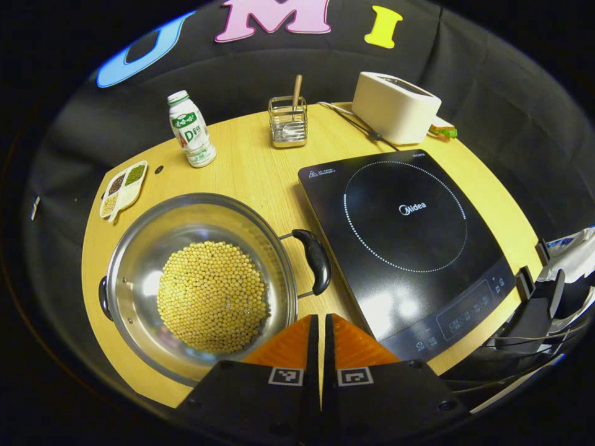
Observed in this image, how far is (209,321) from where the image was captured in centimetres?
22.6

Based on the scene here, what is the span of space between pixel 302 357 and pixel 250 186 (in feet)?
1.069

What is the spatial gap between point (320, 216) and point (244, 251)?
12.3cm

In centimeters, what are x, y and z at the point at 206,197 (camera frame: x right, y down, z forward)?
(-12.4, -3.9, 24.8)

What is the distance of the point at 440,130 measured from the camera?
0.395m

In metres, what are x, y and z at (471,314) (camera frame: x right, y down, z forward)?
(0.222, 0.137, 0.155)

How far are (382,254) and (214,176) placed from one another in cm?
34.9

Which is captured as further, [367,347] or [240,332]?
[240,332]

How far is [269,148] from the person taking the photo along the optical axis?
1.341 ft

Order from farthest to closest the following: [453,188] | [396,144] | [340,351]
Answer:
[396,144] → [453,188] → [340,351]

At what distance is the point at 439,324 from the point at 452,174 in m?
0.378

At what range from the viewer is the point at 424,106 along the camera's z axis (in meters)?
0.280

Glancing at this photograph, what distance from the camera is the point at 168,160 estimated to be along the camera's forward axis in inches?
16.74

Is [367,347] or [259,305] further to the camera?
[259,305]

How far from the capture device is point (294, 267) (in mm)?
263

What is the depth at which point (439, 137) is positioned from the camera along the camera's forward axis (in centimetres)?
41.8

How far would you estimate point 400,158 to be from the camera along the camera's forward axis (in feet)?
0.966
